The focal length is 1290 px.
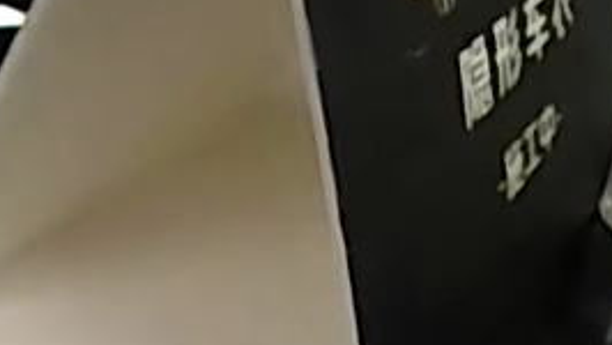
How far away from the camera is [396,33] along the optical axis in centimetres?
70.5

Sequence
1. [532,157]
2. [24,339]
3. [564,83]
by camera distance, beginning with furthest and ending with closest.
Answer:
[564,83] → [532,157] → [24,339]

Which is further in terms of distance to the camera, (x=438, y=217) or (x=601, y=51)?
(x=601, y=51)

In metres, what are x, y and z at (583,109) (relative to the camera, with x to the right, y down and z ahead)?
(0.218, -0.050, 1.006)

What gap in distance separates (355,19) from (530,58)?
0.248 meters

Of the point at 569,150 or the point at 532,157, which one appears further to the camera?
the point at 569,150

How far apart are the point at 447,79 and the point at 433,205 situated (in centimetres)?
8.3

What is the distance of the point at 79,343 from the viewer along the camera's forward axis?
0.805 meters

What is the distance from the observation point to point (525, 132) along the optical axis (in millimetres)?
867

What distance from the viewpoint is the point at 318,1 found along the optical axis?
654 mm

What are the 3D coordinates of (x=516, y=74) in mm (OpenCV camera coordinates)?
(140, -65, 850)

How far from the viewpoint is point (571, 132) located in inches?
38.53

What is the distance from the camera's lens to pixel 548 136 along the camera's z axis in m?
0.908

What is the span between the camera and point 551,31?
3.015ft

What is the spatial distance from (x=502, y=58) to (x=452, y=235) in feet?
0.383

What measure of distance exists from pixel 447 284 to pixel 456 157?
3.64 inches

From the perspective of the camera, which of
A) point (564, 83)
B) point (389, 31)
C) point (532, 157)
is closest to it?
point (389, 31)

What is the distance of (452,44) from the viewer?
740 millimetres

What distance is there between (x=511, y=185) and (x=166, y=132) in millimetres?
313

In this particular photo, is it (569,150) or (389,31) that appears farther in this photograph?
(569,150)

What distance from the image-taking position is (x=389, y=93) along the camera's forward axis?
0.719 m

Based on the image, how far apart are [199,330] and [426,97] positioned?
252 millimetres

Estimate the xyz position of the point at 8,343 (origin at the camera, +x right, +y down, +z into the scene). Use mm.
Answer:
(-174, 100, 768)
